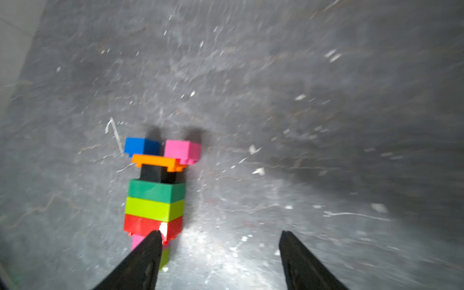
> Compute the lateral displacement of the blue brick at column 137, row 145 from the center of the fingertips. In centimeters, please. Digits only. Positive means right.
-11.2
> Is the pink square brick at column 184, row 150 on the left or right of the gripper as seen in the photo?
left
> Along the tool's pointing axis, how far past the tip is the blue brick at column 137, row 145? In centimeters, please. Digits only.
12.3
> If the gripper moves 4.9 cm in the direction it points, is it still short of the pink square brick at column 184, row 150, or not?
Yes
